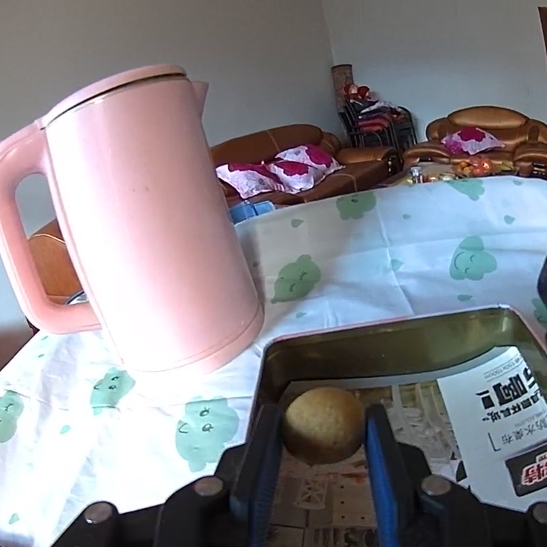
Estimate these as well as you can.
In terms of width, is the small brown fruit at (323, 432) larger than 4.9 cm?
no

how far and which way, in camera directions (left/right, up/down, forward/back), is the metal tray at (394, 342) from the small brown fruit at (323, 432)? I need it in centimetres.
right by 4.2 cm; up by 2.1 cm; forward by 10.9 cm

